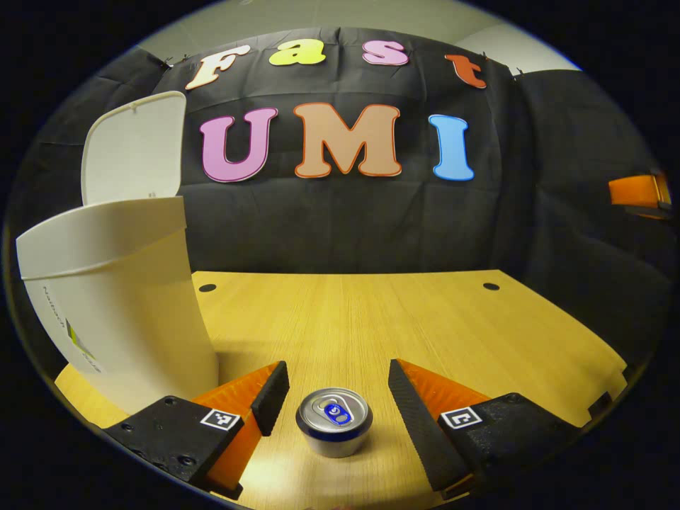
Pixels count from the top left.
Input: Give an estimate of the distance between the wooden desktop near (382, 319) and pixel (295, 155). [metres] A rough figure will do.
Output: The straight-line distance between the wooden desktop near (382, 319) and pixel (295, 155) is 0.62m.
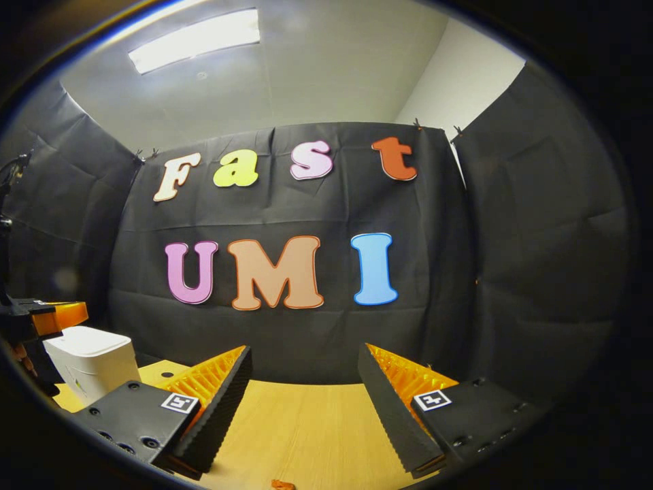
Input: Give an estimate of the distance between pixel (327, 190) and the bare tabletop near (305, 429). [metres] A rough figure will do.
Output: The straight-line distance between pixel (327, 190) and the bare tabletop near (305, 429) is 0.94m.
